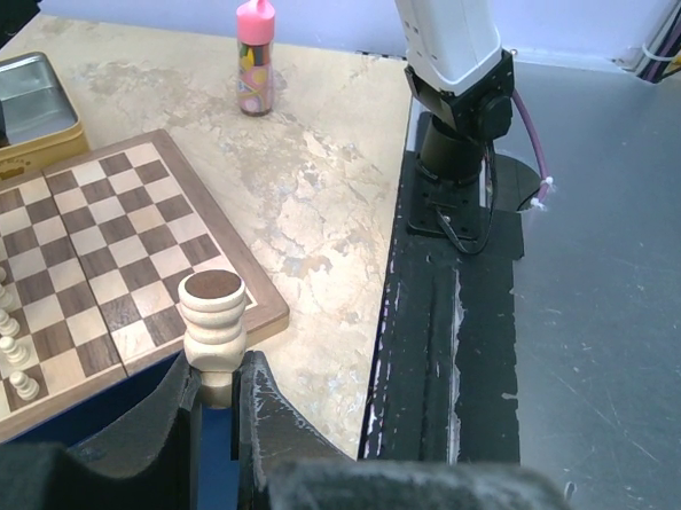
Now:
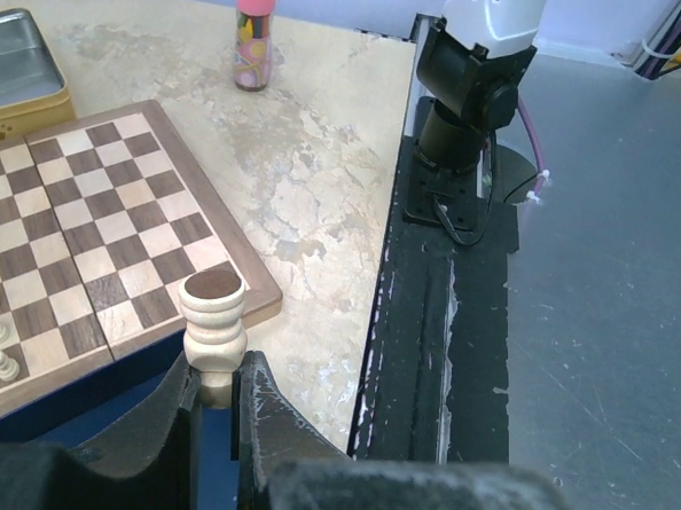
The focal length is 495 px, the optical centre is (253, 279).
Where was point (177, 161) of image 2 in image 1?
[185, 185]
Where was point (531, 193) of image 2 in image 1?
[535, 200]
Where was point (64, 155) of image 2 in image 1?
[79, 185]
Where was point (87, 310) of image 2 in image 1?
[102, 330]
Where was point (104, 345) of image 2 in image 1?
[119, 363]
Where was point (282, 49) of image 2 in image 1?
[285, 75]
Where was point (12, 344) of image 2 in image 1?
[32, 365]
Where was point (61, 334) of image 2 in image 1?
[78, 354]
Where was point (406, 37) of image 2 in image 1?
[406, 56]
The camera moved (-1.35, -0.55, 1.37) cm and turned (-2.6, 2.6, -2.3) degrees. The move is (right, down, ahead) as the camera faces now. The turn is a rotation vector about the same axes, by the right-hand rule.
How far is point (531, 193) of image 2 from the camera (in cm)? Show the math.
Match in image 1: (535, 200)
Lens distortion: small
Corrected for the turn = (535, 200) rotated by (2.6, -2.6, 2.3) degrees = (511, 190)
Shift in x = 511 - 531 = -20 px
Pixels from centre = 511 - 253 = 258 px
Depth = (focal length * move right - pixels from centre * move ahead) / shift = (495 * (-1.35) - 258 * 1.37) / (-20) = (-668.25 - 353.46) / (-20) = -1021.71 / (-20) = 51.1 cm
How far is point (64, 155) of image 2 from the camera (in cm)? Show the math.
Match in image 1: (79, 185)
Lens distortion: small
Corrected for the turn = (79, 185) rotated by (2.6, -2.6, 2.3) degrees = (56, 152)
Shift in x = 56 - 64 = -8 px, too small to triangulate
Depth: about 48.4 cm
